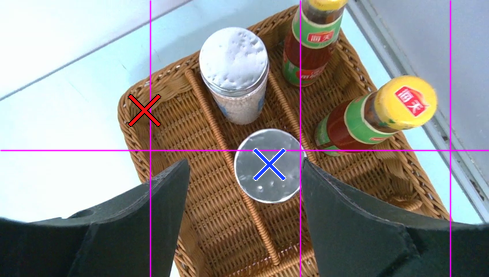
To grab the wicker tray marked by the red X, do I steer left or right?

For the wicker tray marked by the red X, it's left.

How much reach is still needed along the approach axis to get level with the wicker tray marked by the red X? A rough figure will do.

About 162 mm along the axis.

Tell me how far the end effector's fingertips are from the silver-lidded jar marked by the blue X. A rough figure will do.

roughly 43 mm

